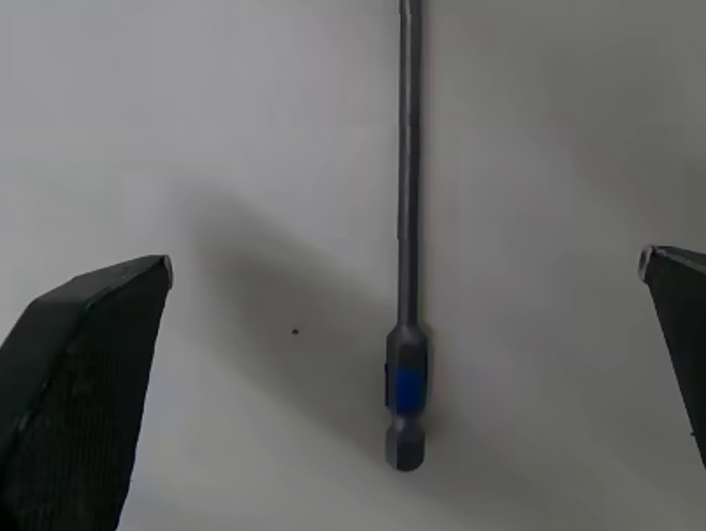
<question>Find the depth of the surface at (244, 2).</question>
<answer>0.102 m or so.</answer>
<question>If I'm looking through this camera, how far away is the surface at (308, 443)?</question>
<answer>Depth: 0.126 m.</answer>
<question>From the camera, how far is the surface at (450, 218)?</question>
<answer>0.110 m or so.</answer>
<question>Distance of the surface at (450, 218) relative to the surface at (244, 2)?</question>
<answer>Best guess: 0.046 m.</answer>
<question>camera to the surface at (510, 387) distance pls</question>
<answer>Somewhere near 0.119 m.</answer>
<question>How far into the scene is the surface at (376, 421), counting from the camera?</question>
<answer>Roughly 0.124 m.</answer>
